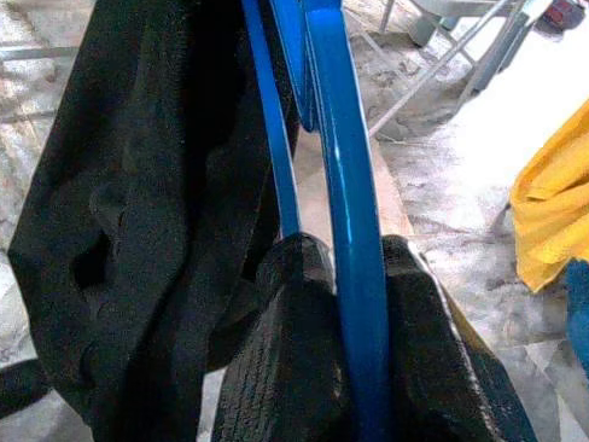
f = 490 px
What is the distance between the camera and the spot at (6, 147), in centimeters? 95.8 centimeters.
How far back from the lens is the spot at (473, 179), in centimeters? 128.6 centimeters.
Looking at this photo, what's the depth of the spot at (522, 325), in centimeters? 105.0 centimeters.
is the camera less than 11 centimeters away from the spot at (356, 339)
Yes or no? Yes.
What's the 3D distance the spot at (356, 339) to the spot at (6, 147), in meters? 1.069 meters.
